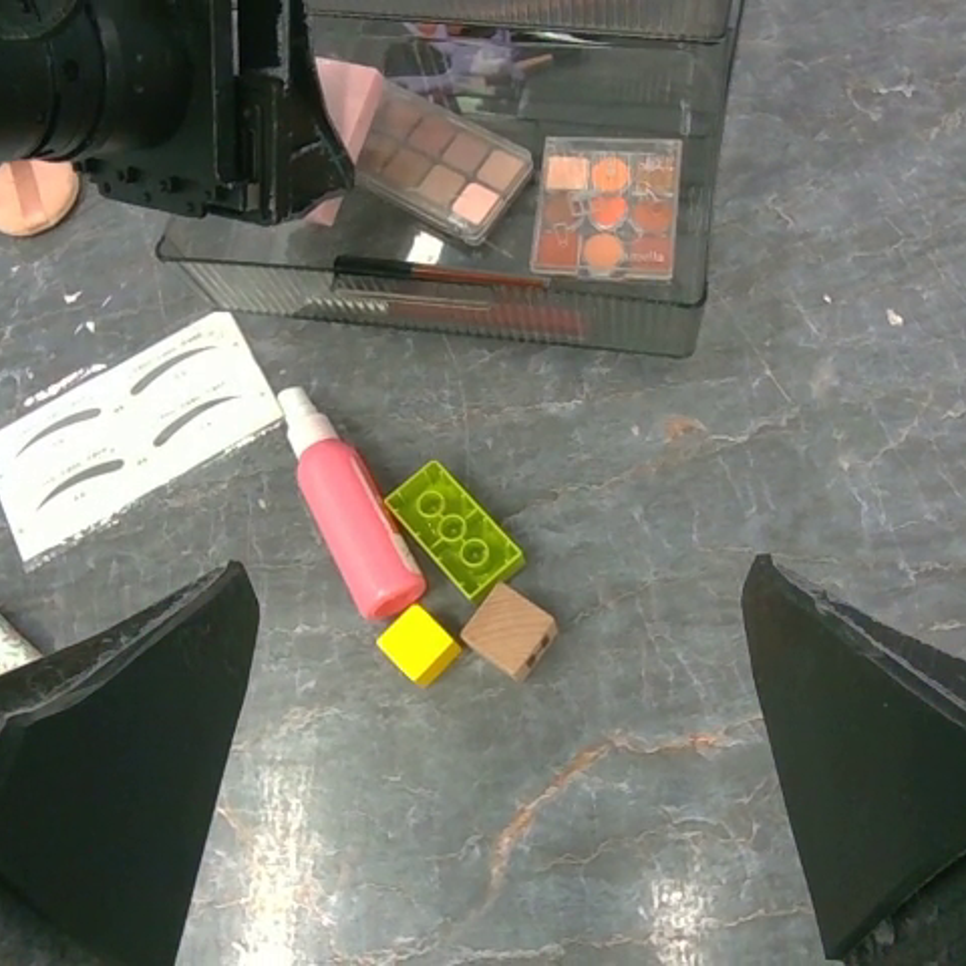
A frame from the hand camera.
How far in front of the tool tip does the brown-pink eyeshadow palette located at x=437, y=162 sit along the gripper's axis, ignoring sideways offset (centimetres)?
31.1 cm.

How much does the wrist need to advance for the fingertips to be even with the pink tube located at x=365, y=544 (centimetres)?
14.6 cm.

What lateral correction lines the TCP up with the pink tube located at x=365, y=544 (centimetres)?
Left 6.2 cm.

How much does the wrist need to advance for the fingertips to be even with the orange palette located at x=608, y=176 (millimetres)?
288 mm.

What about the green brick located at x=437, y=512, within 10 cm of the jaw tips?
No.

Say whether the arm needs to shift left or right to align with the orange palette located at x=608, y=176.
Right.

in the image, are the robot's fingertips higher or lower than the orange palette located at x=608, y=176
Lower.

